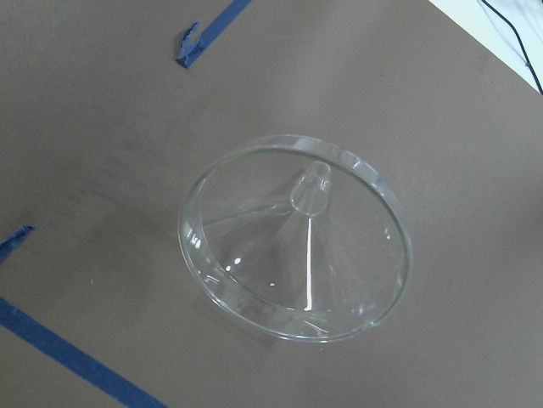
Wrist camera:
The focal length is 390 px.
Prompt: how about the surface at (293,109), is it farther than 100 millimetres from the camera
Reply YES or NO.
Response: YES.

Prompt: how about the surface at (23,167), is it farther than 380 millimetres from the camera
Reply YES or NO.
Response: NO.

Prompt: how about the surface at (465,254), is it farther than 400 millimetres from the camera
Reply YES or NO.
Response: NO.

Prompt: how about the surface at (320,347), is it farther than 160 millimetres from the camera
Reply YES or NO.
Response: YES.

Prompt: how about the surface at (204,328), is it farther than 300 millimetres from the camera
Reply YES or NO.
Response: NO.

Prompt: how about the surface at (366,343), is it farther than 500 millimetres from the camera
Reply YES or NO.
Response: NO.

